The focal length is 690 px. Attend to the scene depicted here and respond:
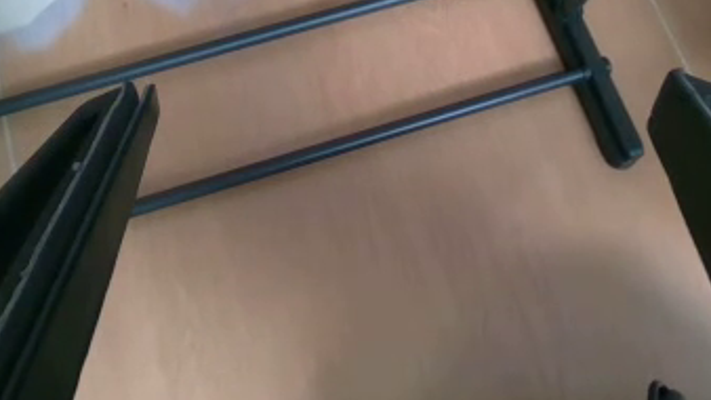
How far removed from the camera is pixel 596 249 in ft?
2.65

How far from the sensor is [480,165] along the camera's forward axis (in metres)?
0.82

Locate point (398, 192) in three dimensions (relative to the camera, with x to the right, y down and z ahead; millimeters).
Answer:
(51, -11, 810)

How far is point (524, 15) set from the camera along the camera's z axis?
0.87 m

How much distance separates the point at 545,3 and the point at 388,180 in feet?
1.02

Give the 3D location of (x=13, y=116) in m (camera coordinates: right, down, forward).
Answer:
(-0.406, -0.100, 0.805)

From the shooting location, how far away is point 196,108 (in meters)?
0.82

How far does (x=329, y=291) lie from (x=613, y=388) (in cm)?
32.7

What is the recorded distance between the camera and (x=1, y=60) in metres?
0.82

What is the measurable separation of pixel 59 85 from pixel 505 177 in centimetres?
54.2

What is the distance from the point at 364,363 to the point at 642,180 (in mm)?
396

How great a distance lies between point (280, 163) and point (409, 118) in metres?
0.16

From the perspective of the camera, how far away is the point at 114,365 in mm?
750

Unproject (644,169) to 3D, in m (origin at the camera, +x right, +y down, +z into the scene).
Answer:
(0.347, -0.039, 0.823)

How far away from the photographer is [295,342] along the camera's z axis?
2.510 feet

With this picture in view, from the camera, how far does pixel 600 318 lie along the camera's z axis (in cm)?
78.9

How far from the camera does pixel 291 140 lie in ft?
2.68

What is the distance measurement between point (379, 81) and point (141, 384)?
437 millimetres
